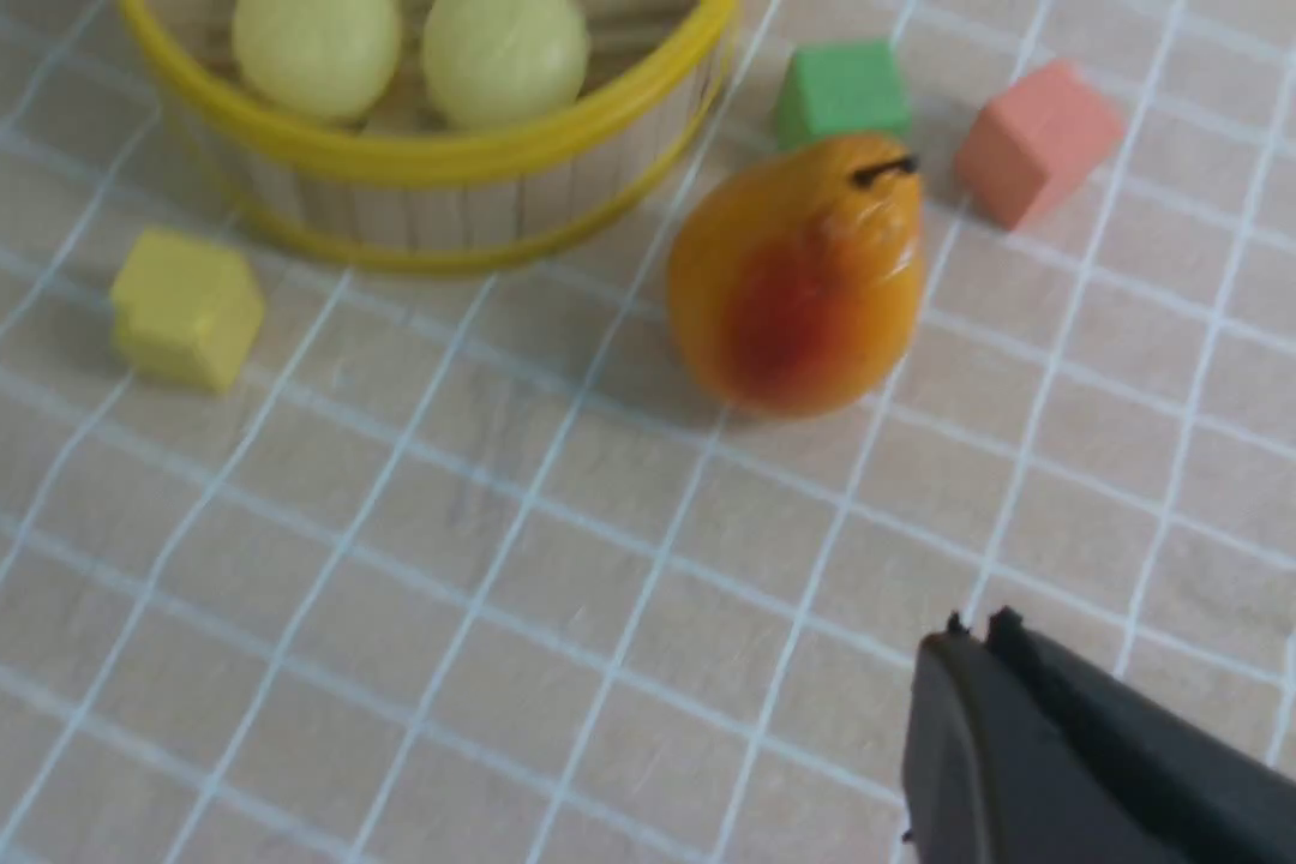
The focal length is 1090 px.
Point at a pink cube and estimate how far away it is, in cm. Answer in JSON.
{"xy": [1048, 130], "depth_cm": 36.6}
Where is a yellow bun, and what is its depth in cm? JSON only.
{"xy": [317, 46], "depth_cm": 35.7}
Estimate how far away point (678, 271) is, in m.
0.335
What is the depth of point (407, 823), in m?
0.321
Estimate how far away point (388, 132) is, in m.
0.374
